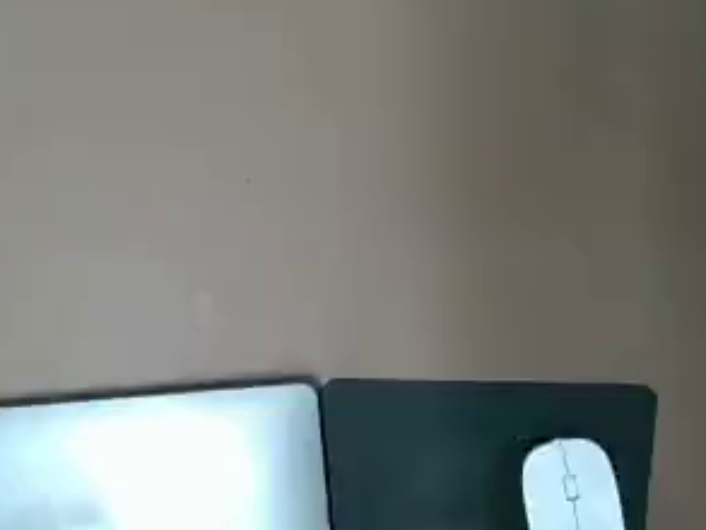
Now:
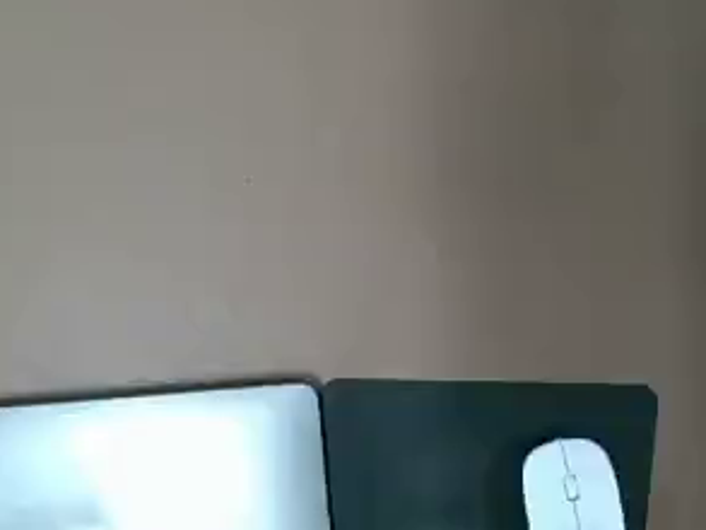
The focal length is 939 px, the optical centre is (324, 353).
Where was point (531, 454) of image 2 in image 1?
[530, 454]
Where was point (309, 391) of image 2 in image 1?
[308, 391]
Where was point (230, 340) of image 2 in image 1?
[229, 340]
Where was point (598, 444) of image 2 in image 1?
[598, 444]
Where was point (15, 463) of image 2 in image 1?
[15, 463]
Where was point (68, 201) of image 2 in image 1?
[68, 201]
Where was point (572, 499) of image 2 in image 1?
[571, 499]
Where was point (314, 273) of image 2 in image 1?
[313, 273]
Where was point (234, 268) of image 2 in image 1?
[234, 268]
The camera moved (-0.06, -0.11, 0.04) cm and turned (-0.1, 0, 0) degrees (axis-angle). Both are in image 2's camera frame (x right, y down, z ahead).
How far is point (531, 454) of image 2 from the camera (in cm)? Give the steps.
Same point in image 1: (530, 454)
Lens distortion: small
Corrected for the turn = (530, 454) rotated by (0.1, 0, 0) degrees = (530, 452)
Shift in y = 452 - 454 = -2 px, too small to triangulate
Depth by eye: about 57.3 cm
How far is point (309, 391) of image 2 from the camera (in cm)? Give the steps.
Same point in image 1: (308, 391)
Lens distortion: small
Corrected for the turn = (308, 391) rotated by (0.1, 0, 0) degrees = (308, 389)
Shift in y = 389 - 391 = -2 px, too small to triangulate
Depth by eye: about 57.6 cm
